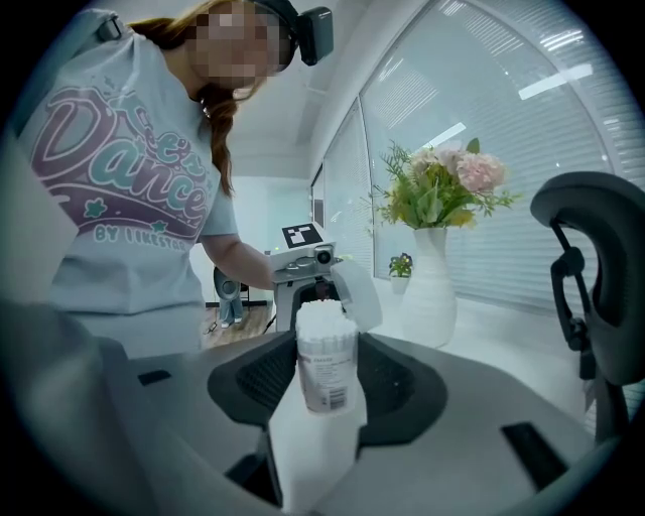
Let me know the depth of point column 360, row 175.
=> 108.1 centimeters.
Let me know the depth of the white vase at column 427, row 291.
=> 21.5 centimeters.
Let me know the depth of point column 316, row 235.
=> 22.0 centimeters.
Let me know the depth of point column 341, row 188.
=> 147.1 centimeters.
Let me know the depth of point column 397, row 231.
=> 74.6 centimeters.
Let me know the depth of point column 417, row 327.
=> 22.0 centimeters.
